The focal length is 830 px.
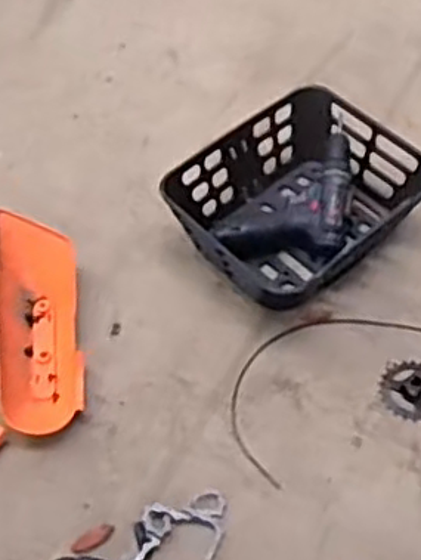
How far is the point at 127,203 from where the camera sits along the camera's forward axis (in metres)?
1.266

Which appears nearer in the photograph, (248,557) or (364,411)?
(248,557)

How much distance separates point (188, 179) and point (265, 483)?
17.28 inches

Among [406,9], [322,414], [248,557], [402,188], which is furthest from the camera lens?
[406,9]

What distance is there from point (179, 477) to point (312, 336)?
0.267 meters

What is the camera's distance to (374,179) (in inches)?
49.31

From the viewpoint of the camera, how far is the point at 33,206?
1.275 metres

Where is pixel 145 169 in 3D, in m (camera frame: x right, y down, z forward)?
(-0.102, -0.173, 1.304)

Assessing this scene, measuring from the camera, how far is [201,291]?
3.862ft

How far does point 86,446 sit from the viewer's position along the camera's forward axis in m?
1.031

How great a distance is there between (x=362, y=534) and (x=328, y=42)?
88.8 centimetres

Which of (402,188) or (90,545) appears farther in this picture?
(402,188)

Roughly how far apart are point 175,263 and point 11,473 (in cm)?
38.5

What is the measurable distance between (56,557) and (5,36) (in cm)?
97.8

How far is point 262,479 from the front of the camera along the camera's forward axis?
99.7 cm

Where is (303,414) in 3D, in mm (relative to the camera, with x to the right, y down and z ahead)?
(119, 172, 1046)

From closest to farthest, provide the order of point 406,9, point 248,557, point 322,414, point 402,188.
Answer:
point 248,557, point 322,414, point 402,188, point 406,9

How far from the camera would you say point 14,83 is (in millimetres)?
1447

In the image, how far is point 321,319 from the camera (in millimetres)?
1131

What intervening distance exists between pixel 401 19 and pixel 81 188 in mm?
673

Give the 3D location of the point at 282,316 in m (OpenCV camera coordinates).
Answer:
(0.100, 0.051, 1.135)

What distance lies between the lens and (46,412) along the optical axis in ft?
3.427

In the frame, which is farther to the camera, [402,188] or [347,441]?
[402,188]
